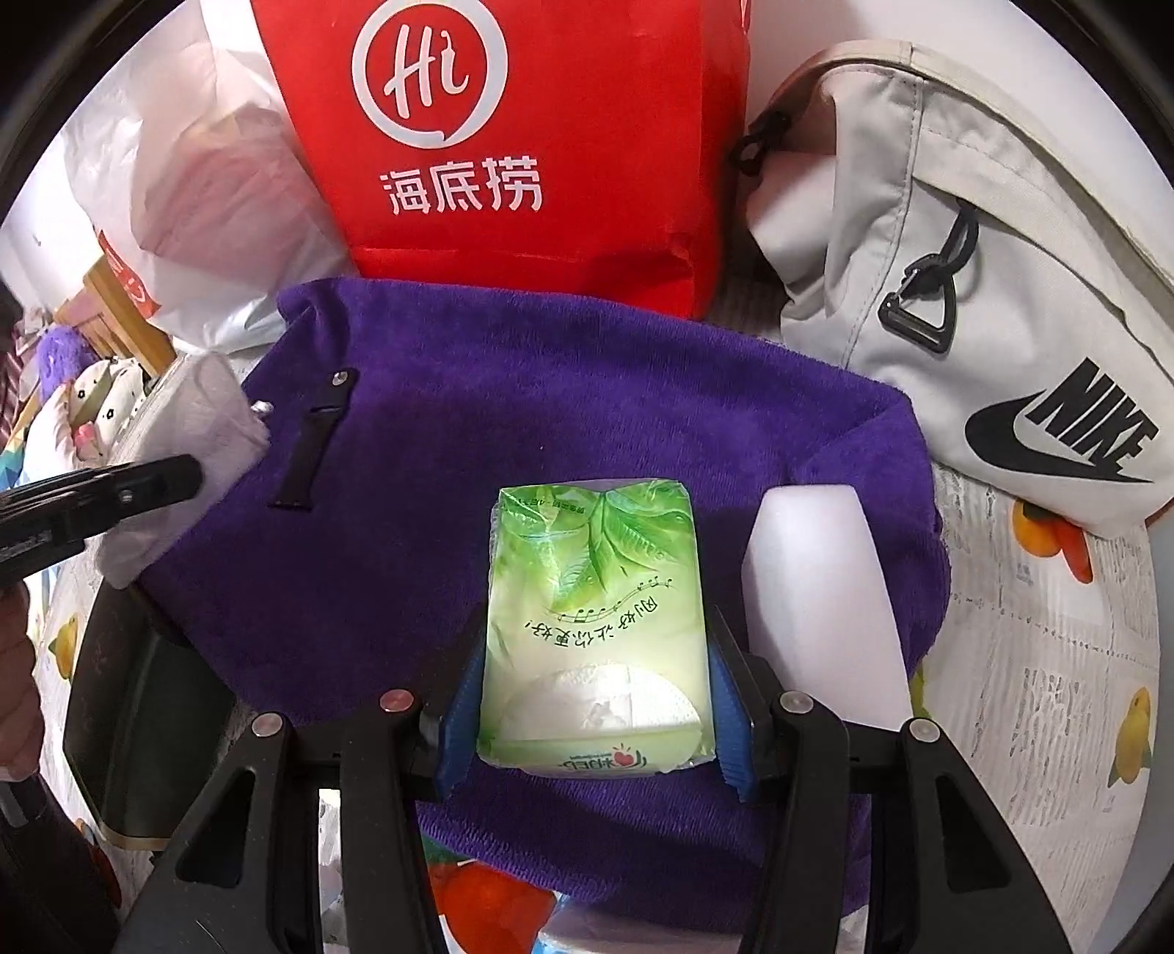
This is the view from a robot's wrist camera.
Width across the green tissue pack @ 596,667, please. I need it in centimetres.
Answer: 5.1 cm.
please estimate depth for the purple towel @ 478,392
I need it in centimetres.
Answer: 21.2 cm.
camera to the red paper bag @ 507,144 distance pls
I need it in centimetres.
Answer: 14.0 cm.
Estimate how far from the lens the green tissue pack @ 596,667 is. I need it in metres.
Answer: 0.095 m.
